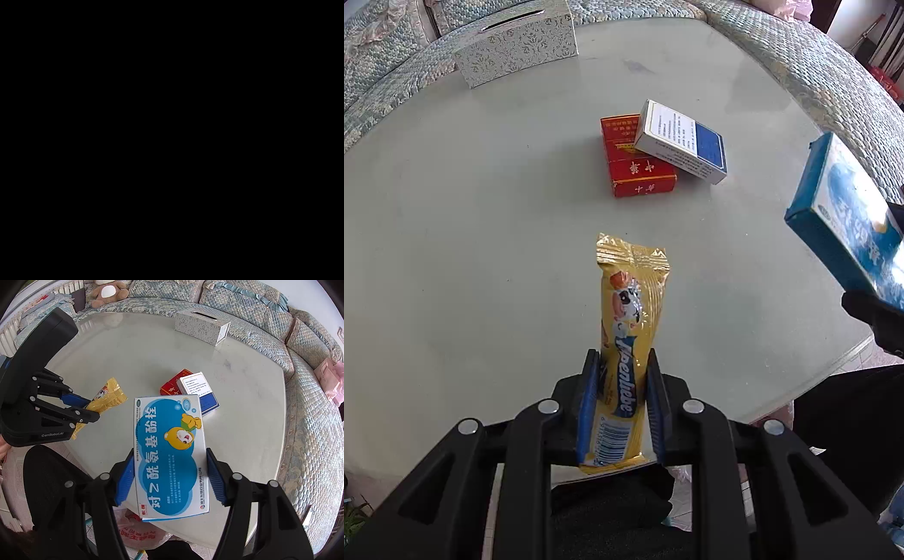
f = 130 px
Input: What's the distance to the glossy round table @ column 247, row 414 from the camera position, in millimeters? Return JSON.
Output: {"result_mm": 286}
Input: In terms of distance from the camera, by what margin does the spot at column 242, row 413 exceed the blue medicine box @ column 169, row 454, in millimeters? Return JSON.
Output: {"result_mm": 183}
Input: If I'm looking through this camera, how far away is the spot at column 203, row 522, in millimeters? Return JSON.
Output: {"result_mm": 179}
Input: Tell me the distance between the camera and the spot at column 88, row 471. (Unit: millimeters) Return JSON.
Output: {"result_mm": 212}
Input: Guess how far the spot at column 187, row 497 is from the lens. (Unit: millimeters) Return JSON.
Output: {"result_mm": 91}
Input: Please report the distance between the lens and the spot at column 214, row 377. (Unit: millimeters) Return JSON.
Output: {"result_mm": 334}
